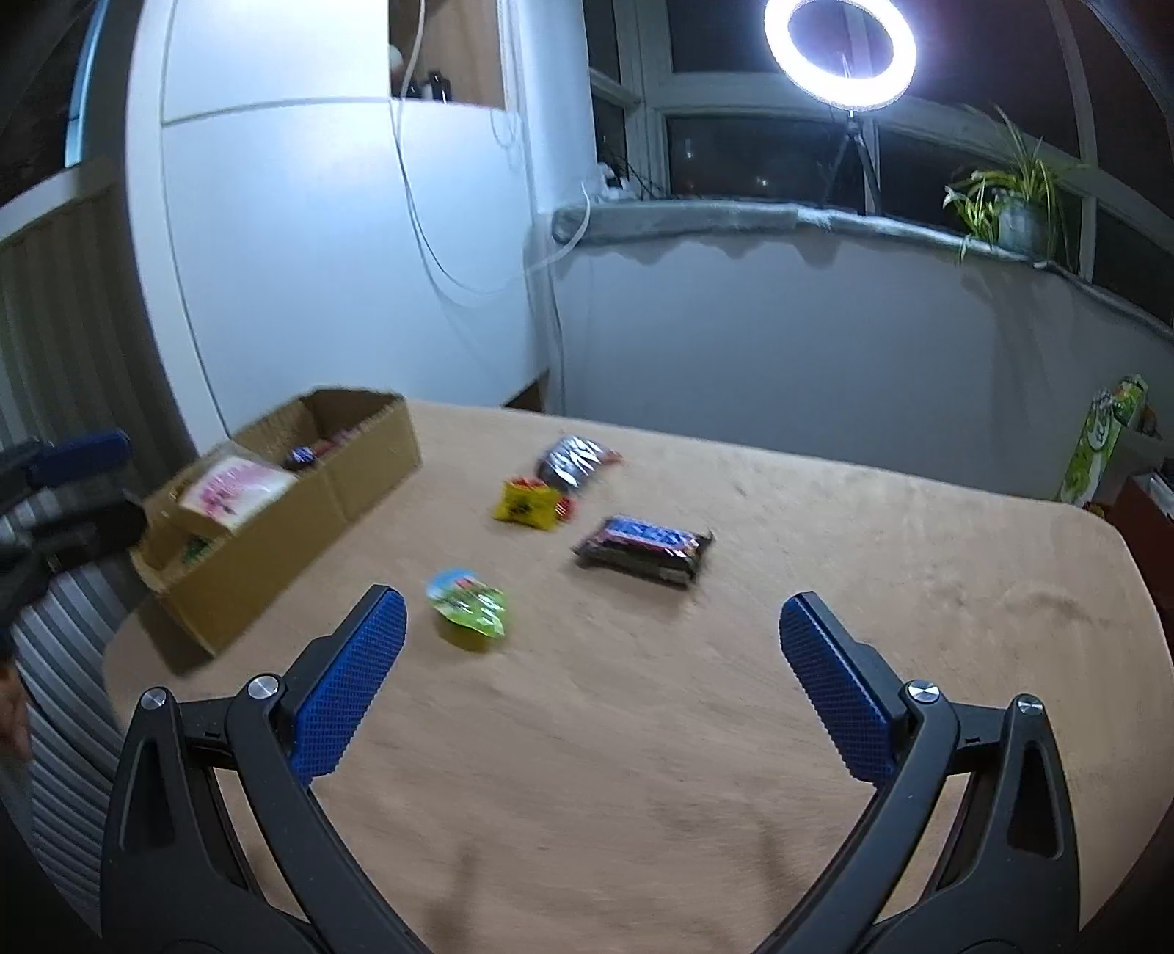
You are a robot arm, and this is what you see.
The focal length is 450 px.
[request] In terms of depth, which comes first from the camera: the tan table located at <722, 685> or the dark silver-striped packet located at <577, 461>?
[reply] The tan table.
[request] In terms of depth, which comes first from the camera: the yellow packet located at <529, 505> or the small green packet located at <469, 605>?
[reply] The small green packet.
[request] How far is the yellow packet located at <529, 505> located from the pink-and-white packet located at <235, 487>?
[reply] 24.1 cm.
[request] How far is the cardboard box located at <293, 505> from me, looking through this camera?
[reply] 25.4 cm.
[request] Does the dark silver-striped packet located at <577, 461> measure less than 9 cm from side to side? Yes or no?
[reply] Yes.
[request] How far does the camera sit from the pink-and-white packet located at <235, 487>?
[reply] 27.6 cm.
